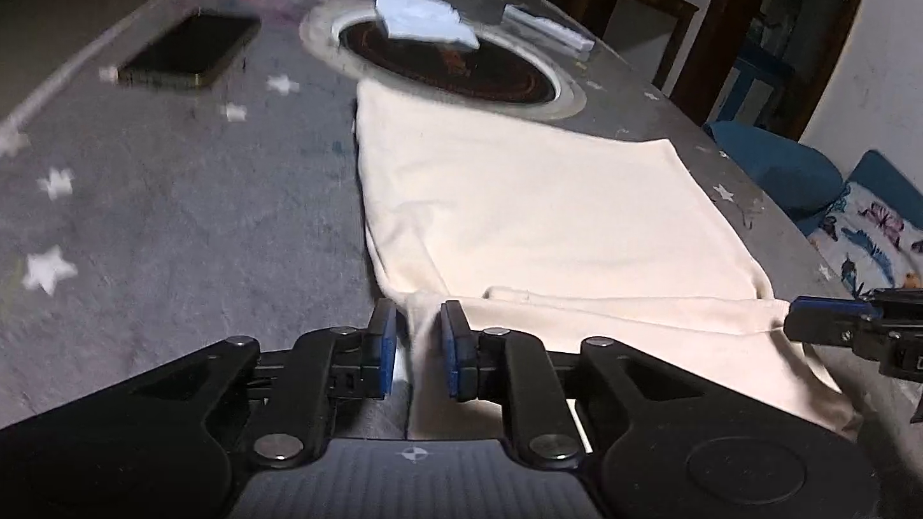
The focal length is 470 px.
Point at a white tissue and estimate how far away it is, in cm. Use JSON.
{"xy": [412, 16], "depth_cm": 56.8}
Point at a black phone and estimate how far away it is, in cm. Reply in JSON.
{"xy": [192, 53], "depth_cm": 33.5}
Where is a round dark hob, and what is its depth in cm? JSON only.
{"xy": [489, 74], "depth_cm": 48.5}
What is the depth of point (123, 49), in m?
0.338
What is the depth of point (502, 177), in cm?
29.3
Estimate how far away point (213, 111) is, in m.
0.289
